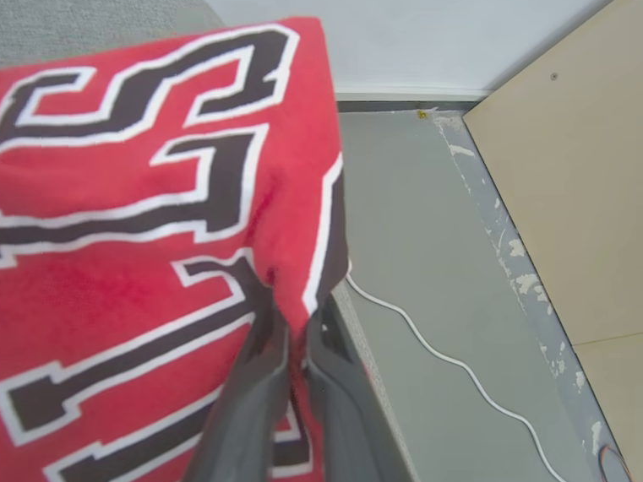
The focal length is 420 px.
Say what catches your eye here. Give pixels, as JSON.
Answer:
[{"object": "floor", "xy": [413, 207]}, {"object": "thin white cable", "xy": [471, 375]}]

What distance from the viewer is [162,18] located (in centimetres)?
27.5

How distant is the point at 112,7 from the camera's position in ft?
0.846

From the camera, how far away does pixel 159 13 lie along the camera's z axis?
0.276 meters

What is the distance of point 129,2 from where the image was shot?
0.878 feet
